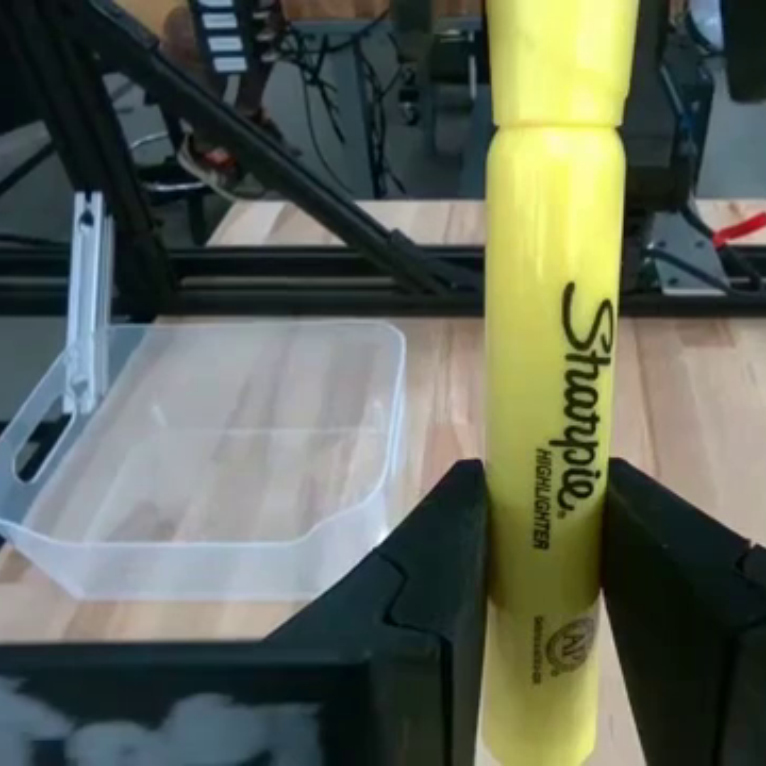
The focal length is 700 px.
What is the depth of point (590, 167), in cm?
7.7
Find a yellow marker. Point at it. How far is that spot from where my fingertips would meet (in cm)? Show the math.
Where the fingertips would meet: at (555, 494), depth ≈ 10.9 cm
Yellow marker: at (564, 39), depth ≈ 7.3 cm
Forward = object depth - fingertip depth = 7.3 - 10.9 = -3.6 cm
Right of the fingertips ≈ -0.2 cm
Down from the fingertips ≈ -5.4 cm
Total distance = √(forward² + right² + down²) = √((-3.6)² + (-0.2)² + (-5.4)²) = 6.5 cm
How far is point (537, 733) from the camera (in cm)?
10.3
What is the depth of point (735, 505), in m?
0.392
